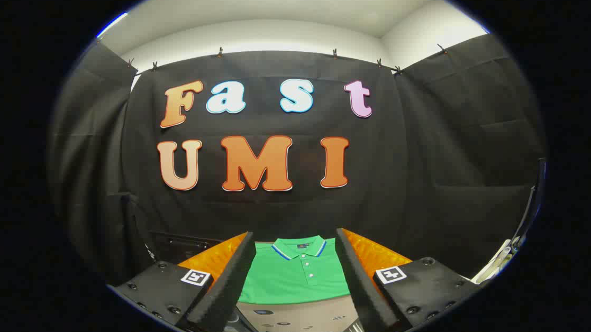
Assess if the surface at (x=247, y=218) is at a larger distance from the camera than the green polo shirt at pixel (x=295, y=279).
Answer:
Yes.
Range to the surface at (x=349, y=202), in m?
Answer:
Roughly 0.939 meters from the viewpoint.
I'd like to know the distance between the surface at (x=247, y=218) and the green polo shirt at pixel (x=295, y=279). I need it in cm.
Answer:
About 58.8 centimeters apart.
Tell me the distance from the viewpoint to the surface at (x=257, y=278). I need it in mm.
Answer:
About 329 millimeters.
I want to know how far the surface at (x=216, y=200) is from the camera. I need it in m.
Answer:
Maybe 0.836 meters.
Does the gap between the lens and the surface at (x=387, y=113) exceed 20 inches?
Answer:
Yes.
